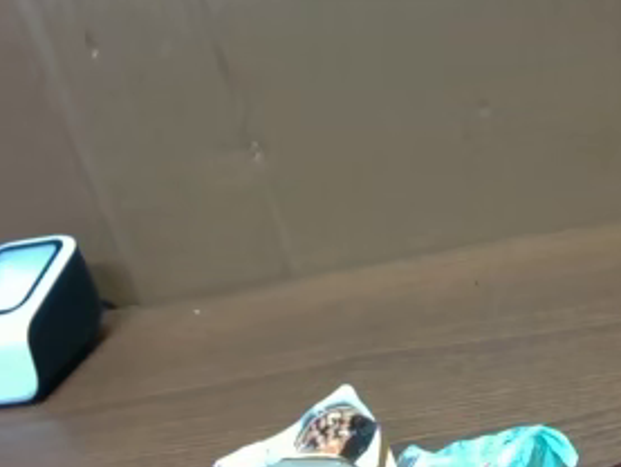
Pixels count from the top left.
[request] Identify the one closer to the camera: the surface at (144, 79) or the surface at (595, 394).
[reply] Going with the surface at (595, 394).
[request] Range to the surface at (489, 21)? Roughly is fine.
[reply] 55 cm from the camera.
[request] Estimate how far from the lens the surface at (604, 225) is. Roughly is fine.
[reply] 58 cm from the camera.
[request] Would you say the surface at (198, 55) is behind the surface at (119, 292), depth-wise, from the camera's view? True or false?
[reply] false
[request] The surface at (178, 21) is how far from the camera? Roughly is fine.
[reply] It's roughly 60 cm from the lens.
